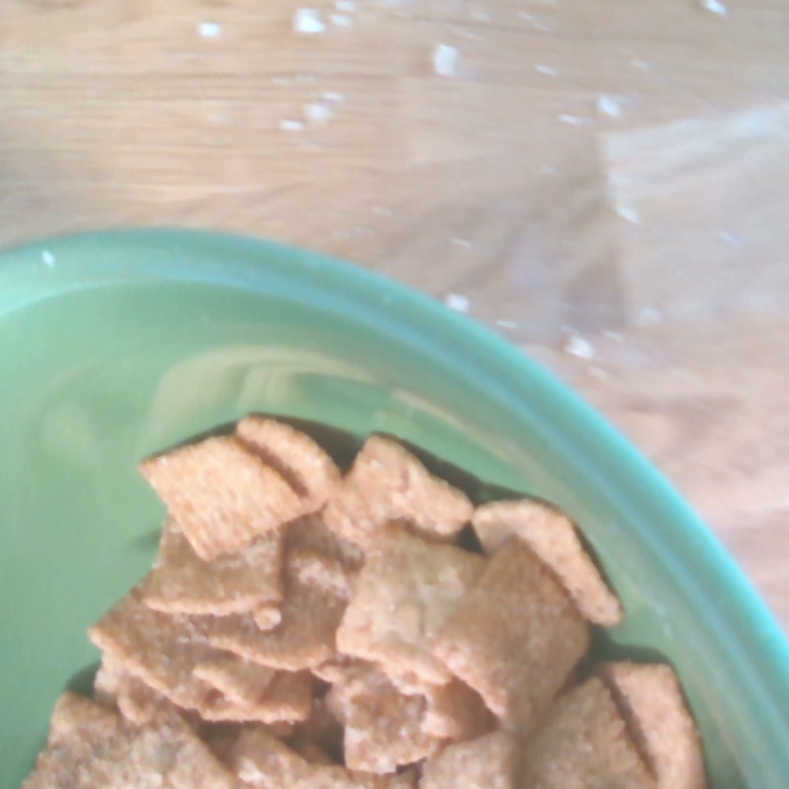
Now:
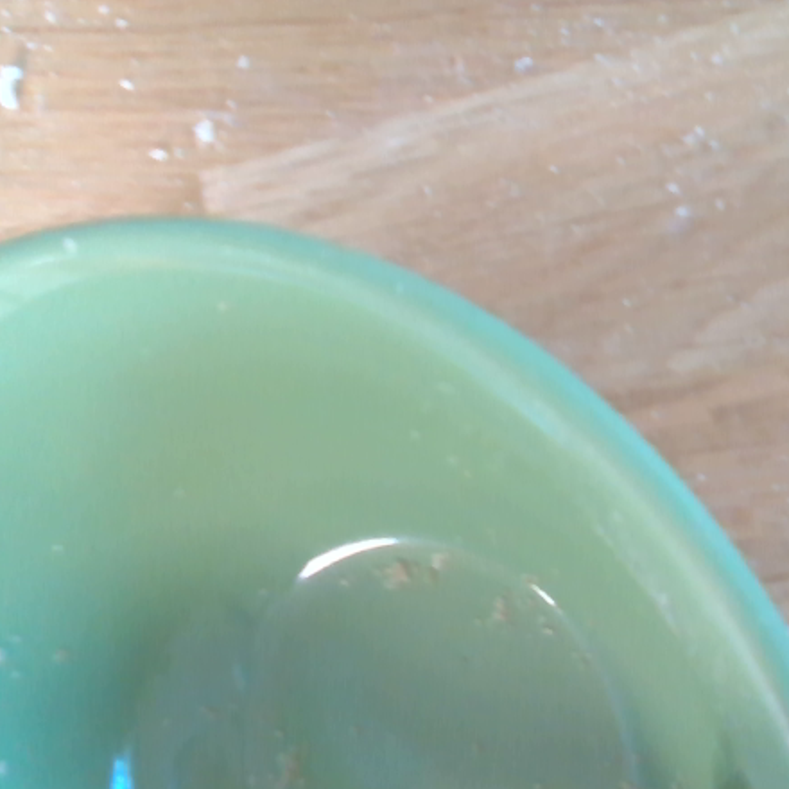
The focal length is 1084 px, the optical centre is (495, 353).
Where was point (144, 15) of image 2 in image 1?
[560, 23]
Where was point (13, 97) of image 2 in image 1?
[450, 69]
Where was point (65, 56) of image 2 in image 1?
[491, 44]
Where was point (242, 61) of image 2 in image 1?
[638, 63]
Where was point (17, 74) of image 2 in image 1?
[454, 53]
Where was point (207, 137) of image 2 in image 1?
[608, 110]
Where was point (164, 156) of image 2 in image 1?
[570, 120]
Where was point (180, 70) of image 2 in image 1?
[587, 63]
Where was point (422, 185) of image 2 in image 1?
[770, 153]
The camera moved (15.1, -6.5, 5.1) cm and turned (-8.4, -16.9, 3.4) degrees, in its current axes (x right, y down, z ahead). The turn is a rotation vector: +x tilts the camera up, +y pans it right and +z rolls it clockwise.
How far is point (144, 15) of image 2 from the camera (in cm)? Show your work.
In image 1: (560, 23)
Lens distortion: small
Without the rotation = (560, 23) rotated by (8.4, 16.9, -3.4) degrees = (884, -203)
Shift in x = 884 - 144 = 740 px
Pixels from centre = 884 - 495 = 389 px
Depth = (focal length * move right - pixels from centre * move ahead) / shift = (1084 * 15.1 - 389 * 5.1) / 740 = (16368.4 - 1983.9) / 740 = 14384.5 / 740 = 19.4 cm
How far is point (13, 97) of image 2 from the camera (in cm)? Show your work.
In image 1: (450, 69)
Lens distortion: small
Without the rotation = (450, 69) rotated by (8.4, 16.9, -3.4) degrees = (759, -128)
Shift in x = 759 - 13 = 746 px
Pixels from centre = 759 - 495 = 264 px
Depth = (focal length * move right - pixels from centre * move ahead) / shift = (1084 * 15.1 - 264 * 5.1) / 746 = (16368.4 - 1346.4) / 746 = 15022 / 746 = 20.1 cm
